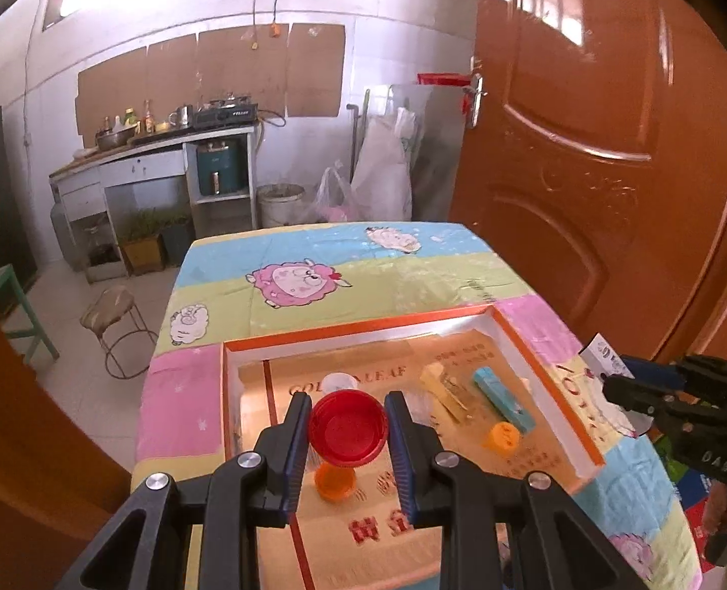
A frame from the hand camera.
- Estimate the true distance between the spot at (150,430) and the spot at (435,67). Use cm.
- 232.6 centimetres
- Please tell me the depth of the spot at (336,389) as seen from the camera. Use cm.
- 25.4 centimetres
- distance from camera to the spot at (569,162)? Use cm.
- 54.9 centimetres
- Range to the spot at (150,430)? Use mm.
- 205 millimetres
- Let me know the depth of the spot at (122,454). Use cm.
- 69.2 centimetres
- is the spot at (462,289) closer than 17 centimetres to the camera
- no
